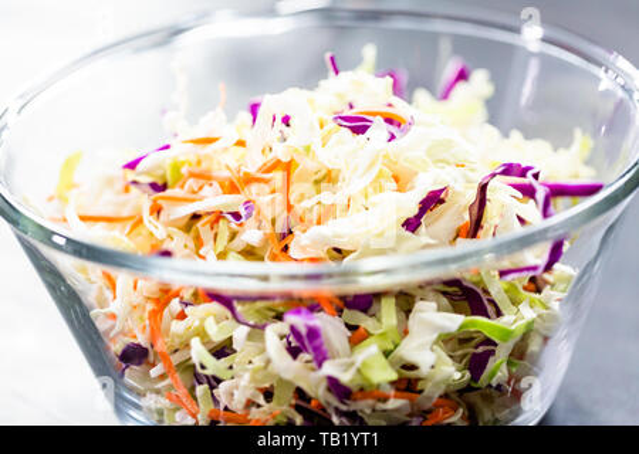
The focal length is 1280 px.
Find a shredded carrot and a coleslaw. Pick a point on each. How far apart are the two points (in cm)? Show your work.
Shredded carrot: pixel (168, 361), depth ≈ 41.5 cm
Coleslaw: pixel (338, 216), depth ≈ 42.3 cm
Gap in the image plane ≈ 7.3 cm
Depth gap = 42.3 - 41.5 = 0.8 cm
Distance = sqrt(gap in the image plane^2 + depth gap^2) = sqrt(7.3^2 + 0.8^2) = 7.3 cm
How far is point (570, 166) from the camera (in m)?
0.507
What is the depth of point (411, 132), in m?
0.442
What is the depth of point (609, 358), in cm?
51.1
